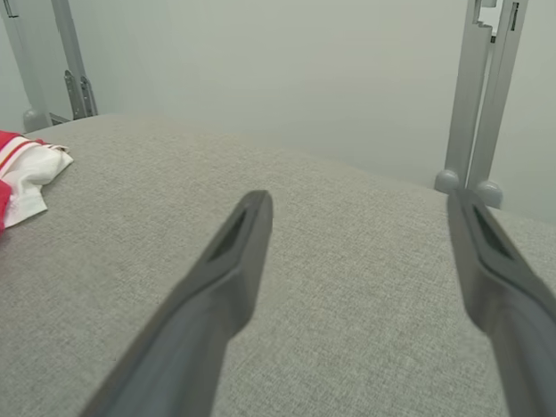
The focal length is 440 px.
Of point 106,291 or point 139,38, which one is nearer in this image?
point 106,291

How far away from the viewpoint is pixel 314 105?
0.786 metres

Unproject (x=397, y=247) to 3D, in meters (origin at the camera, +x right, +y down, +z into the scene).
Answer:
(0.087, 0.029, 0.317)

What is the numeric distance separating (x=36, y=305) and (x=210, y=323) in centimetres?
25.7

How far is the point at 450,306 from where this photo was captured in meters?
0.263

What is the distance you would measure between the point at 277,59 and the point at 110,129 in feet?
1.166

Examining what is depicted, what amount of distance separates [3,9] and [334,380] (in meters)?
0.964

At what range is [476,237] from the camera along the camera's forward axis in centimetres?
8.5

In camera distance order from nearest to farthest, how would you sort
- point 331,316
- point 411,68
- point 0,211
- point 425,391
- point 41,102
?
1. point 425,391
2. point 331,316
3. point 0,211
4. point 411,68
5. point 41,102

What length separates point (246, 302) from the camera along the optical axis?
0.086 metres

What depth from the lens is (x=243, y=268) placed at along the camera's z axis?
8.6 centimetres

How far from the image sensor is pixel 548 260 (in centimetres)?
30.2

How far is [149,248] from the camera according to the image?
33.0 cm

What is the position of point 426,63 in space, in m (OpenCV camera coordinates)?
(0.219, -0.215, 0.617)

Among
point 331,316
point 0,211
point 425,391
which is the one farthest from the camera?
point 0,211

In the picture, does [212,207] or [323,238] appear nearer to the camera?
[323,238]

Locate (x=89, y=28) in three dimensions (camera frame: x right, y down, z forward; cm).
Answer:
(-45.9, -44.2, 110.2)

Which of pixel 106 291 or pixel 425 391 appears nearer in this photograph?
pixel 425 391

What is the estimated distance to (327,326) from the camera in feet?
0.846

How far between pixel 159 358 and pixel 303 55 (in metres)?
0.743

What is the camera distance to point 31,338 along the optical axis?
272mm

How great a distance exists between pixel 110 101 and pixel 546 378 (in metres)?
1.269

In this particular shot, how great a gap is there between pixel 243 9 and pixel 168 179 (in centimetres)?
49.7
